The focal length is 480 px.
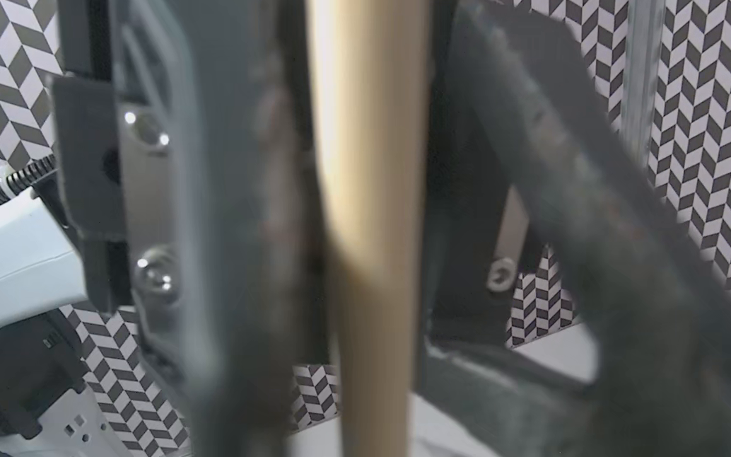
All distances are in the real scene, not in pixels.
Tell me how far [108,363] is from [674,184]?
857 millimetres

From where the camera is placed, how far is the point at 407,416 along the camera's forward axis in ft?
0.167

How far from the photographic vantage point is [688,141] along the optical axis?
683 mm

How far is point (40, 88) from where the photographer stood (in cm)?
54.9

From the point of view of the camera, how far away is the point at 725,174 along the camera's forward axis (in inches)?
25.07

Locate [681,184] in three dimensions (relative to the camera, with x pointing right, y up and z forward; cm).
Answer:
(44.6, 5.1, 70.9)

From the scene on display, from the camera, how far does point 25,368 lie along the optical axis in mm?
336

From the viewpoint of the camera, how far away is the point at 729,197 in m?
0.636

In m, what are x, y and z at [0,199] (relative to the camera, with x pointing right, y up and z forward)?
(-0.182, 0.012, 0.237)

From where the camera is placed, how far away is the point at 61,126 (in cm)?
10.2

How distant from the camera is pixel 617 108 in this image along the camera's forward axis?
75.4cm

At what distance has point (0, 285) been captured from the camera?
0.257m

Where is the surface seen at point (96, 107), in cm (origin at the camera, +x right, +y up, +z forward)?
(-5.5, 2.2, 10.1)
